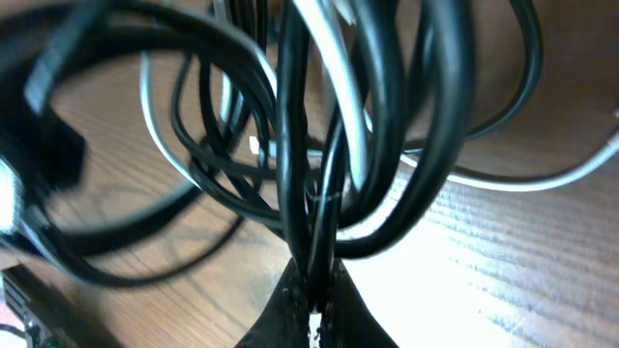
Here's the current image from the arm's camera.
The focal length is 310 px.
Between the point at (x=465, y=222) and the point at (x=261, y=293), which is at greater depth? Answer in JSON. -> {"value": "point at (x=261, y=293)"}
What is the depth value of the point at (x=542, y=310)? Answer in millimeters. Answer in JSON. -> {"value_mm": 127}
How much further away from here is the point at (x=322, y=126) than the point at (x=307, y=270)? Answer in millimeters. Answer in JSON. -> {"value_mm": 86}
